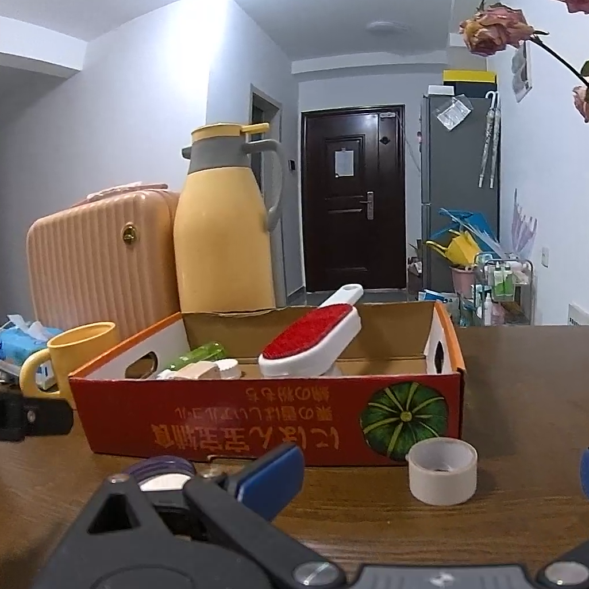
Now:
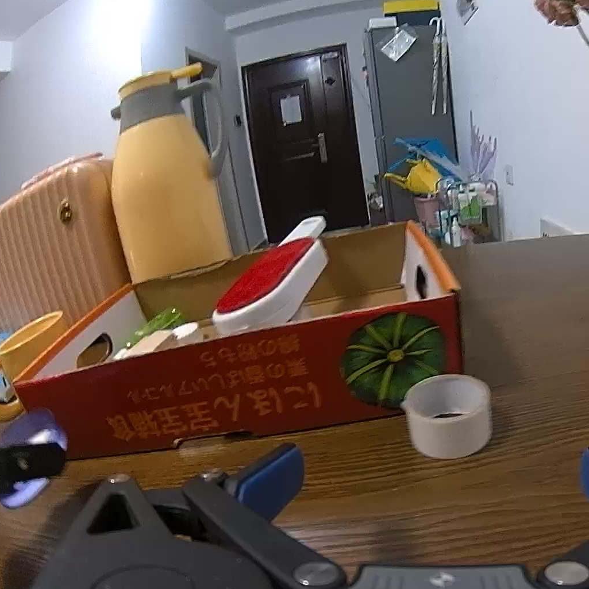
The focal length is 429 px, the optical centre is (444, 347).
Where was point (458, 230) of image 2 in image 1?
[490, 305]
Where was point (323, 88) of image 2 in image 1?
[377, 146]
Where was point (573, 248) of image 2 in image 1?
[586, 338]
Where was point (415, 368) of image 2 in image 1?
[421, 428]
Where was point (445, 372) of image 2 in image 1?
[444, 435]
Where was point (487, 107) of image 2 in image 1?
[531, 187]
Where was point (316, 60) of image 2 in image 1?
[374, 117]
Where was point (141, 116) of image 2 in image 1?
[210, 163]
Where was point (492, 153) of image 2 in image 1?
[531, 234]
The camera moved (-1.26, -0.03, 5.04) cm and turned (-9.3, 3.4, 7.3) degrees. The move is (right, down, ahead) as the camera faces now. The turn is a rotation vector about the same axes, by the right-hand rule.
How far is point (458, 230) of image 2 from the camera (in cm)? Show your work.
In image 1: (490, 305)
Lens distortion: small
With the camera's turn undone = (490, 305) rotated by (9.3, -3.4, -7.3) degrees = (455, 229)
Disparity in x = 455 - 458 = -3 px, too small to triangulate
Depth by eye: about 201.5 cm
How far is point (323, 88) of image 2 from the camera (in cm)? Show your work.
In image 1: (377, 146)
Lens distortion: too large to triangulate
Depth by eye: about 378.1 cm
